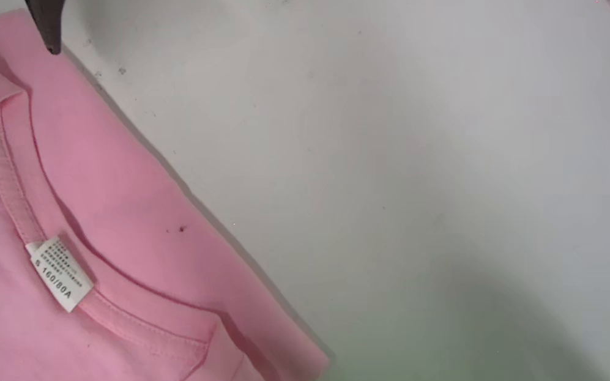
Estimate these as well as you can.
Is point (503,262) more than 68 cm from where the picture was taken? no
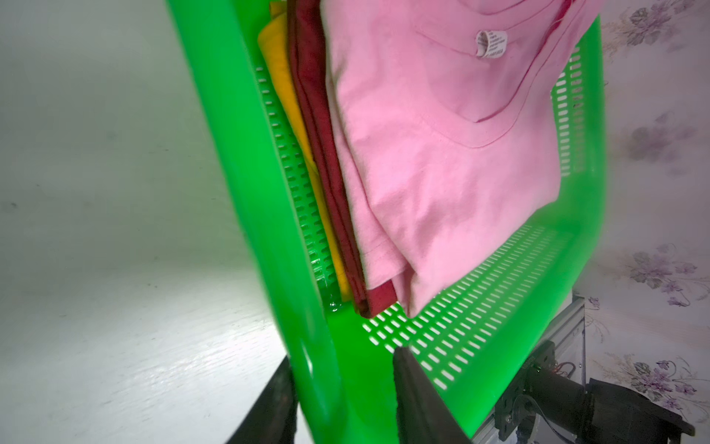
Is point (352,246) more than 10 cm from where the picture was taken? yes
